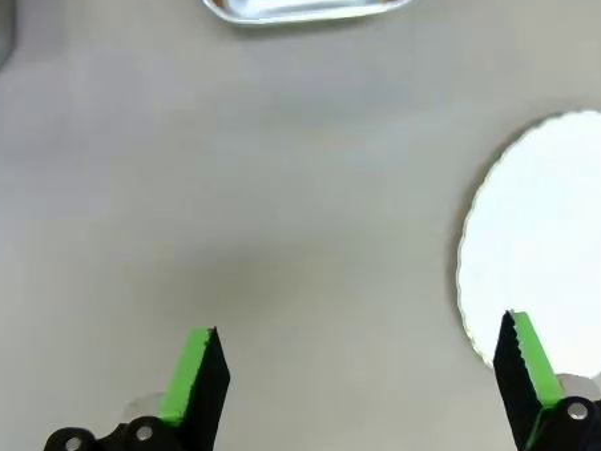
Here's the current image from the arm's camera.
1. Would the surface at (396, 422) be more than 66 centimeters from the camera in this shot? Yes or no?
No.
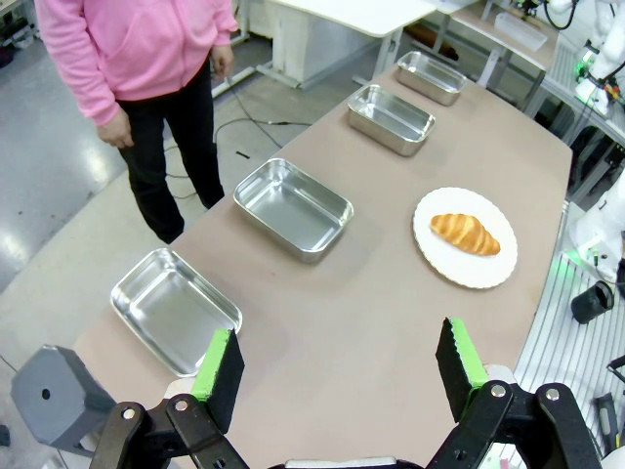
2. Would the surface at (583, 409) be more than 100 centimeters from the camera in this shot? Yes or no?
No.
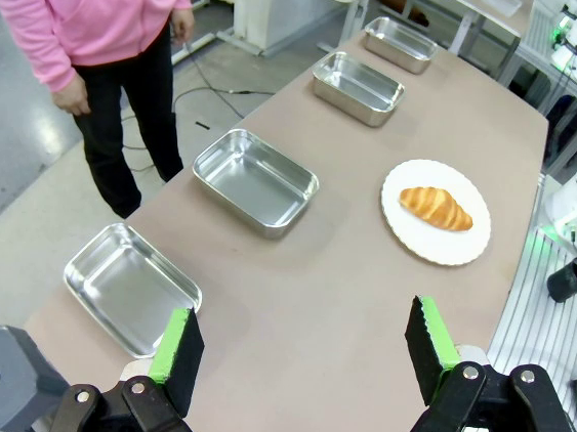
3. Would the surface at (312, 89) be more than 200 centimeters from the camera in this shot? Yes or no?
No.
